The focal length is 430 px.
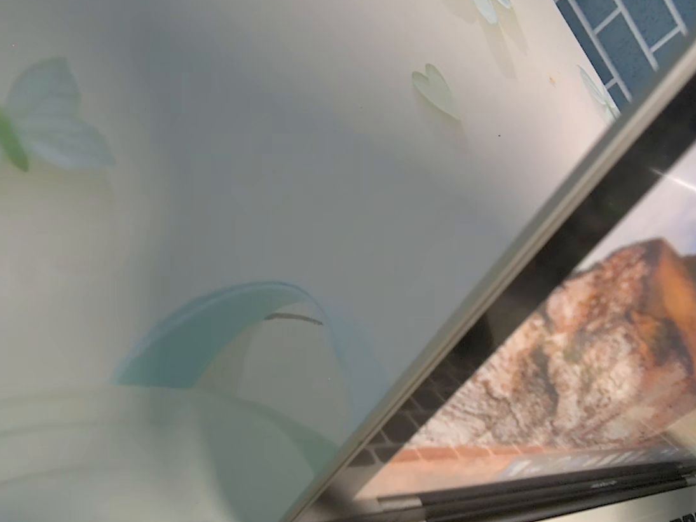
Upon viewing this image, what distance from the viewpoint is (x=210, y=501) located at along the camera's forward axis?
3.84 inches

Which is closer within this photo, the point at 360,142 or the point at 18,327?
the point at 18,327

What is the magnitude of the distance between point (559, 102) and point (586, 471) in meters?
0.294

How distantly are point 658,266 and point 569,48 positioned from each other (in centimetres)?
44.1

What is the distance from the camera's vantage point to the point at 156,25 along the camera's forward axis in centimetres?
15.2

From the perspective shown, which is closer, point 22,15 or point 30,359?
point 30,359

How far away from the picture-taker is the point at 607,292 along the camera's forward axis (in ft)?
0.214

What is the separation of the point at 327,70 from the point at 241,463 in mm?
146

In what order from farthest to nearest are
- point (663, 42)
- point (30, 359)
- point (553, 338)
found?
point (663, 42) → point (30, 359) → point (553, 338)

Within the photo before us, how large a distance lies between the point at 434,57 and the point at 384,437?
0.220 m

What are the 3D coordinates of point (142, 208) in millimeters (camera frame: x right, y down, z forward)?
(-51, -11, 123)

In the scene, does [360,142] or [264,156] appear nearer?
[264,156]

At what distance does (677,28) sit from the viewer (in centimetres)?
46.5

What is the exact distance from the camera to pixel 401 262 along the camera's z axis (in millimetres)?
165

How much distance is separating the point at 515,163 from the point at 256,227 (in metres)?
0.178

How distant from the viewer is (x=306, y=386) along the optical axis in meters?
0.122

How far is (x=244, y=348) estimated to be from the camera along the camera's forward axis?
0.119 meters

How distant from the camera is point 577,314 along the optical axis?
6.7cm

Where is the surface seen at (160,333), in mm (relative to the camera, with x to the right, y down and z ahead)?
(-43, 17, 110)

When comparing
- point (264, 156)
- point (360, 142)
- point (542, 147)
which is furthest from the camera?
point (542, 147)

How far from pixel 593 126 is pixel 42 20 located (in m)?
0.384

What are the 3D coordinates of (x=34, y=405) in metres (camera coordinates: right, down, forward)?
(-0.060, 0.027, 0.093)

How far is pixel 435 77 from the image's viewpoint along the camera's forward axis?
23.7 cm
